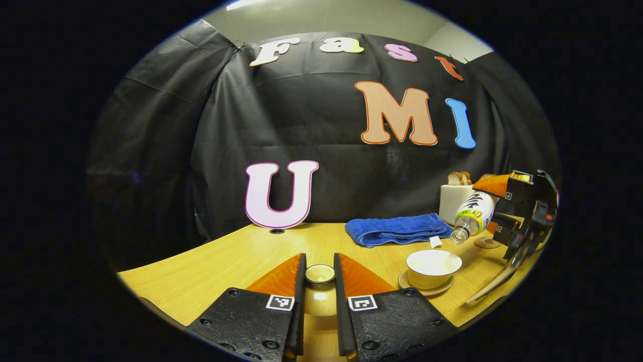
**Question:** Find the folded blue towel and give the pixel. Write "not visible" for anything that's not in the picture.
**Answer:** column 397, row 229

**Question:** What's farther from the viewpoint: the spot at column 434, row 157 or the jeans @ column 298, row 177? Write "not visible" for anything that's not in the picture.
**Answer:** not visible

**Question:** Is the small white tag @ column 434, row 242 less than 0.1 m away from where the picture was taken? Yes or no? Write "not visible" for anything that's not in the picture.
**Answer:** no

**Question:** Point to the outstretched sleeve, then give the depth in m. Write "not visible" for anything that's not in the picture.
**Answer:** not visible

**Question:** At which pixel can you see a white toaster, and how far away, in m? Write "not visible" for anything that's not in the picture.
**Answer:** column 454, row 201, 0.424 m

